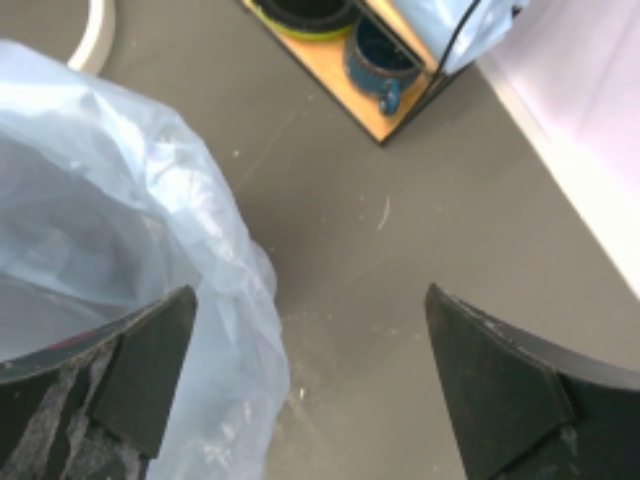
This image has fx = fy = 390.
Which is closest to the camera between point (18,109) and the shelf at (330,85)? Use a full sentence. Between point (18,109) and the shelf at (330,85), the one that comes first in depth is point (18,109).
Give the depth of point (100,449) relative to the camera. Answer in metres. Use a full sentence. The distance between the lens and point (100,449) is 0.085 meters.
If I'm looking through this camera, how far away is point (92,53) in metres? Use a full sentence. Point (92,53) has a depth from the camera of 0.406 meters.
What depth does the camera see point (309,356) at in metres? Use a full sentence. From the viewpoint of this photo, point (309,356) is 0.429 meters away.
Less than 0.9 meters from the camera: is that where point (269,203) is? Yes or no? yes
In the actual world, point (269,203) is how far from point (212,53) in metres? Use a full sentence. The estimated distance from point (212,53) to point (269,203) is 0.184 meters.
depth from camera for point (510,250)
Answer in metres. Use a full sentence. The depth of point (510,250) is 0.461 meters.
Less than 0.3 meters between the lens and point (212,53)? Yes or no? no
